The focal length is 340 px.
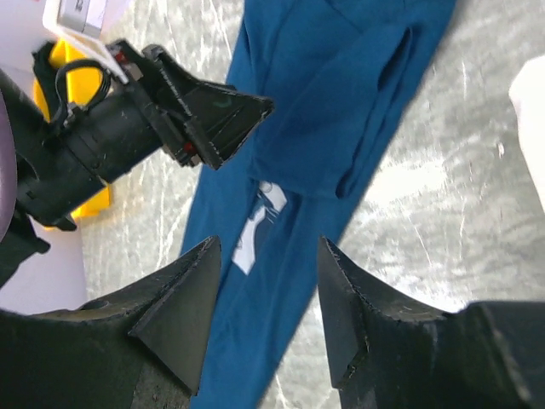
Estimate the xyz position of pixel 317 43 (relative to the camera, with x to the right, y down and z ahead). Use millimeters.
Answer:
(38, -163, 339)

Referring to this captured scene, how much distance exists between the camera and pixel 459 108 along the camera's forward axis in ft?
0.838

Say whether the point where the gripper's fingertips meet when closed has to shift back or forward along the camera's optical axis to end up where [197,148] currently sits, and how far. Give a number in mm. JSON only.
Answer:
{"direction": "forward", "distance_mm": 115}

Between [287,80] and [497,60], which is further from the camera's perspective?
[287,80]

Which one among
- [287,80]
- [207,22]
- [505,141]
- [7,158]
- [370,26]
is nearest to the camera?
[7,158]

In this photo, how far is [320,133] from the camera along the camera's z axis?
0.335 m

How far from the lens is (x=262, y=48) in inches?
15.16

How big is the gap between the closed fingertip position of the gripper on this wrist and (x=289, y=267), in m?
0.220

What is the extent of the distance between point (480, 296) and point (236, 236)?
27.0 cm

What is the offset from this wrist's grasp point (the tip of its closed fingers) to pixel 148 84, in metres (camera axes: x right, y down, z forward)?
(-0.092, -0.106, 0.097)

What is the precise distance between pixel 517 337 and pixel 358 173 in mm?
284

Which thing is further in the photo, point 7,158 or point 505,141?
point 505,141

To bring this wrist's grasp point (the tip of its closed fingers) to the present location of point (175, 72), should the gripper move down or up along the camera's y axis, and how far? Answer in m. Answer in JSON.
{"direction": "up", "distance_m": 0.111}

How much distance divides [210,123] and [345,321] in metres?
0.220

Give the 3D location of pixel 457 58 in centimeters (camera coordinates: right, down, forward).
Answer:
(13.8, -11.2, 25.6)

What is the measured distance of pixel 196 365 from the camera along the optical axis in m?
0.107

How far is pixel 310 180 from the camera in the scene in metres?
0.343

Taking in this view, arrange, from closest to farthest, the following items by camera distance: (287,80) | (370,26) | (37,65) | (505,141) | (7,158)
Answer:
(7,158) → (505,141) → (370,26) → (287,80) → (37,65)

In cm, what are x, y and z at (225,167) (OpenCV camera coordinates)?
(-7.0, -4.6, 43.1)

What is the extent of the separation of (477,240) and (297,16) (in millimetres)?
281

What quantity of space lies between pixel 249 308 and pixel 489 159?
29.9 cm

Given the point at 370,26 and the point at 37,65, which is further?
the point at 37,65

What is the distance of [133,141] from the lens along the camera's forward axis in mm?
257

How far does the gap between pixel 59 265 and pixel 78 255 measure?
4.6cm

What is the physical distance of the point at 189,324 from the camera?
100 millimetres

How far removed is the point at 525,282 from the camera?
230 millimetres

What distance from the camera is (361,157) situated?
0.306m
